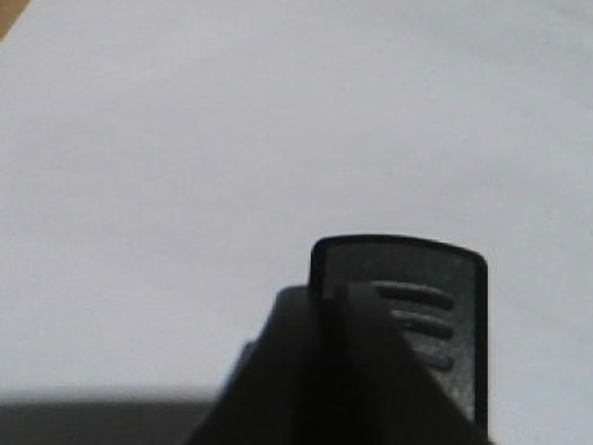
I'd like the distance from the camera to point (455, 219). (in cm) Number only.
20.5

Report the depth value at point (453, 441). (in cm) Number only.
7.9

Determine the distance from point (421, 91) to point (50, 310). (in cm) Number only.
11.1

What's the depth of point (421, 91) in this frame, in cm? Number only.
21.4

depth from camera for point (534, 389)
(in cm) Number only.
19.0

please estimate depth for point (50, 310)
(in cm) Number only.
19.1

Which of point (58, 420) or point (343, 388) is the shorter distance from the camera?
point (343, 388)

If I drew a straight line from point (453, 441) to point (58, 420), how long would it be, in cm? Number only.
12.7

